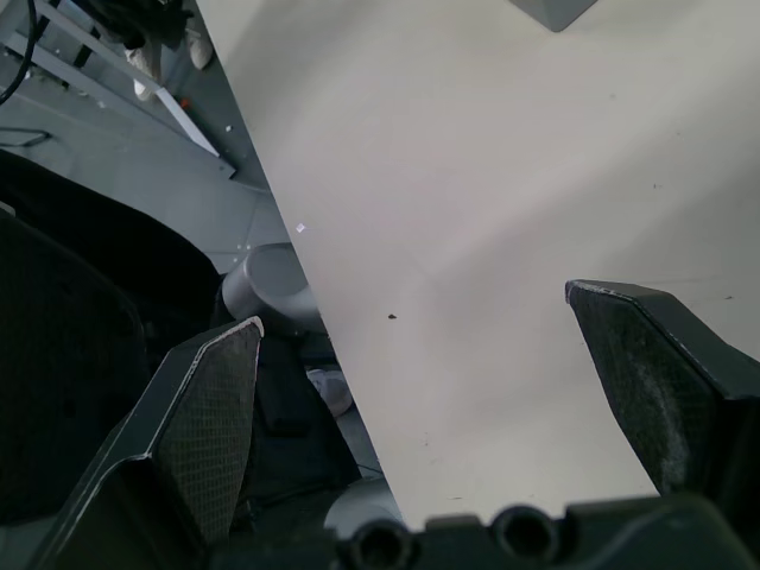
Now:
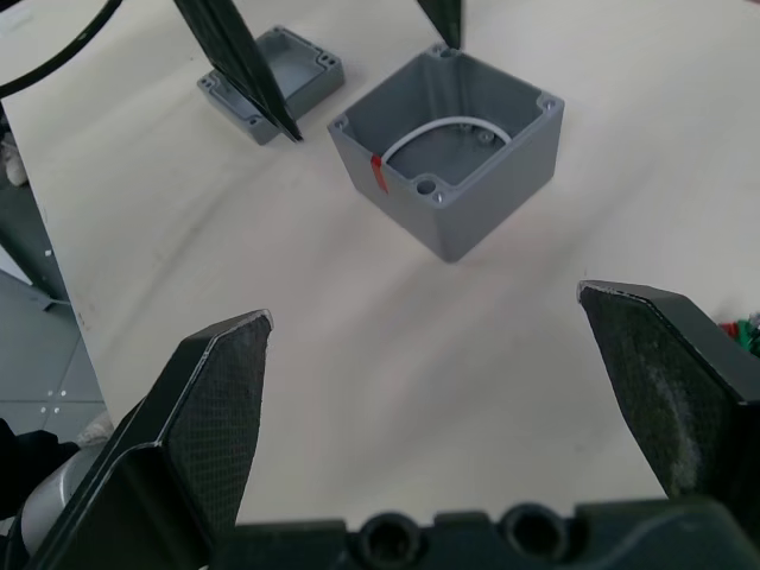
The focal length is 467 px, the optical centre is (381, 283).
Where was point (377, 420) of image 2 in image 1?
[499, 193]
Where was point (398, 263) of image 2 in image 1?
[538, 63]
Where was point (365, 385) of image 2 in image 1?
[492, 166]
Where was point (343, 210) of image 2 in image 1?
[493, 21]
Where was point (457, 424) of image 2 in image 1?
[571, 196]
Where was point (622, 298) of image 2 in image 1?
on the gripper
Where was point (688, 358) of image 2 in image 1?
on the gripper
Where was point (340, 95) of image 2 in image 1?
out of view
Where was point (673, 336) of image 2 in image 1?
on the gripper
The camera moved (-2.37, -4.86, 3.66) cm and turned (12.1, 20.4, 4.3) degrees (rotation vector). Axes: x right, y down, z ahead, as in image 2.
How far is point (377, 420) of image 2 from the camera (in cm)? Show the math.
Match in image 1: (499, 193)
Lens distortion: small
Corrected for the turn = (499, 193) rotated by (-12.1, -20.4, -4.3) degrees = (326, 292)
Disparity in y = 292 − 420 = -128 px
Pixels from centre = 292 − 283 = 9 px
Depth = (focal length × move down − pixels from centre × move ahead) ÷ disparity = (467 × (-4.86) − 9 × 3.66) ÷ (-128) = (-2269.62 − 32.94) ÷ (-128) = -2302.56 ÷ (-128) = 18.0 cm
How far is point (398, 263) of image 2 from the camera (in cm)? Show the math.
Match in image 1: (538, 63)
Lens distortion: small
Corrected for the turn = (538, 63) rotated by (-12.1, -20.4, -4.3) degrees = (350, 178)
Disparity in y = 178 − 263 = -85 px
Pixels from centre = 178 − 283 = -105 px
Depth = (focal length × move down − pixels from centre × move ahead) ÷ disparity = (467 × (-4.86) − (-105) × 3.66) ÷ (-85) = (-2269.62 − (-384.3)) ÷ (-85) = -1885.32 ÷ (-85) = 22.2 cm
